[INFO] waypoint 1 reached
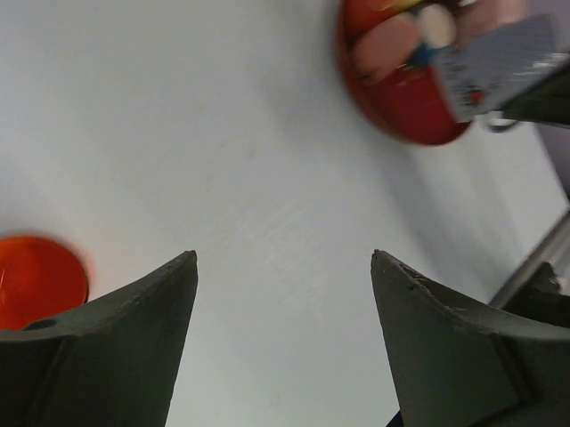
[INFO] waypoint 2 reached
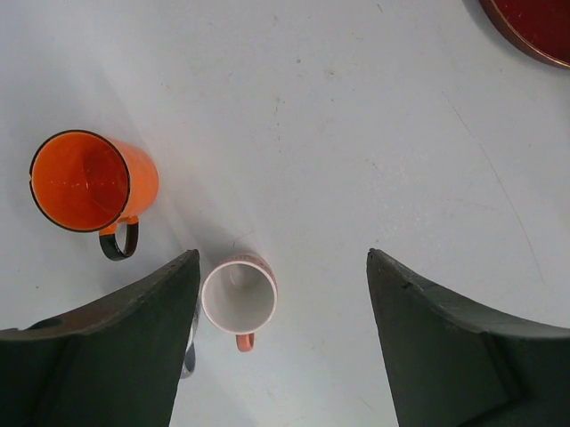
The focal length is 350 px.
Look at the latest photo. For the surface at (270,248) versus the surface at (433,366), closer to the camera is the surface at (433,366).
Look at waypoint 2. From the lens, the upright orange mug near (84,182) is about 37.0cm away.
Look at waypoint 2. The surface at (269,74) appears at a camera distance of 37.6cm.
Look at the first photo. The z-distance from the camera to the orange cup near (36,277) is 33.2cm.
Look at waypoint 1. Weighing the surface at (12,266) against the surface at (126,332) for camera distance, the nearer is the surface at (126,332).
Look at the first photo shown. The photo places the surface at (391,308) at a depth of 12.0cm.
